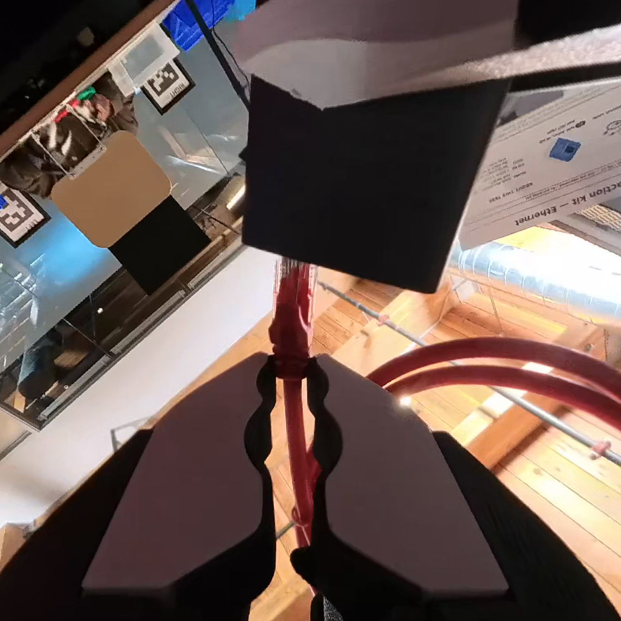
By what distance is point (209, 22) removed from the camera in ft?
6.291

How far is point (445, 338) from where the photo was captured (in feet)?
11.502

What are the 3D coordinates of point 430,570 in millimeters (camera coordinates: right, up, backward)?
(19, -40, -61)

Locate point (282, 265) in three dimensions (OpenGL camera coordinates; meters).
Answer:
(-0.008, 0.011, -0.127)

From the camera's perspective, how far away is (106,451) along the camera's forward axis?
405.1cm

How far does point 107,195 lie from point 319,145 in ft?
5.173

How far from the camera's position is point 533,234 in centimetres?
300.1

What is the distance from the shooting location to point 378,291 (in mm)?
4342

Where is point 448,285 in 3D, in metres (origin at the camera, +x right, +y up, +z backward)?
(1.092, 0.150, -3.557)

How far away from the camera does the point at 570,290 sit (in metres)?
2.224

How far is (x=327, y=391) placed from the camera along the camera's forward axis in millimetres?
106

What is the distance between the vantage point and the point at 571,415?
253.9 centimetres

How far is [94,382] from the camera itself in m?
3.810
